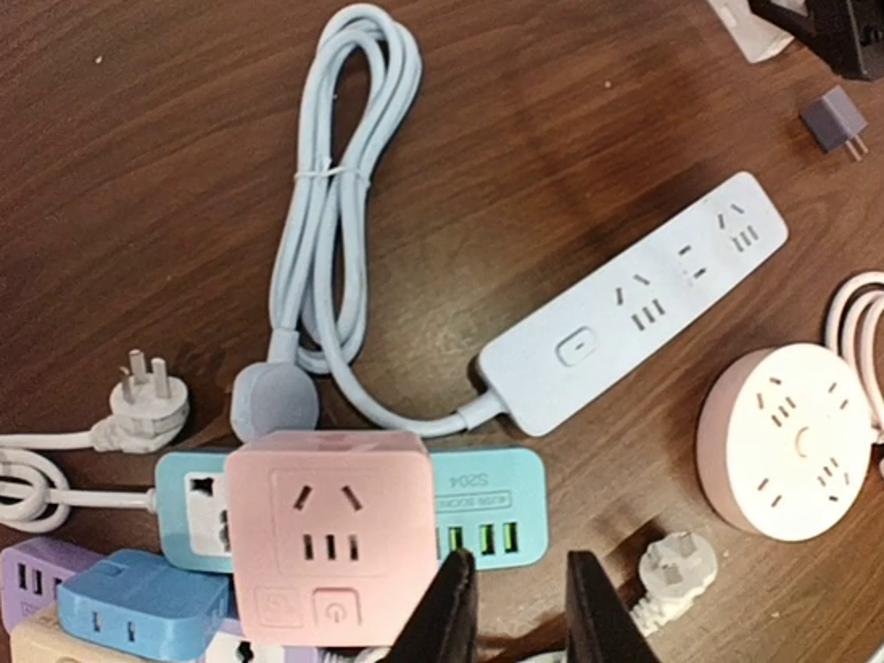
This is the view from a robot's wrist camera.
[request] Someone faces the lens and wants the pink adapter. Starting from the plug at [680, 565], which way should they reach, their right or left? Format: JSON
[reply] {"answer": "right"}
[request] Picture this frame reflected across its vertical center line. On which side of the pink adapter, right or left, does the plug land? Format: JSON
[reply] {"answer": "left"}
[request] If both were the same real size, which would look bigger in the photo: the plug or the pink adapter? Format: JSON
[reply] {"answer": "the pink adapter"}
[request] Would the plug need a longer hook than the pink adapter to pull it in to the camera? Format: JSON
[reply] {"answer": "yes"}
